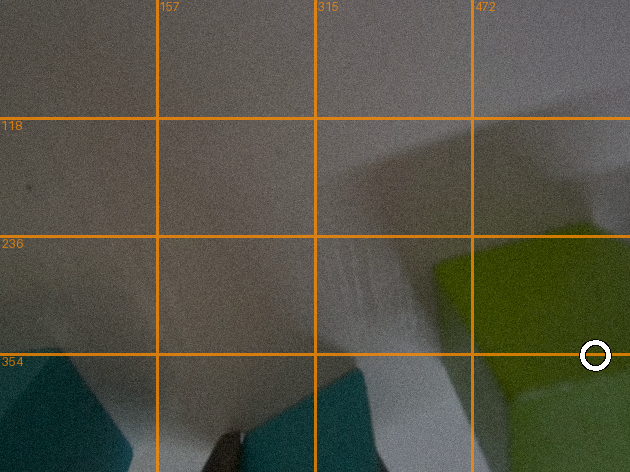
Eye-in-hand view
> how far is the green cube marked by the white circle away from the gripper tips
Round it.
8 cm in a straight line.
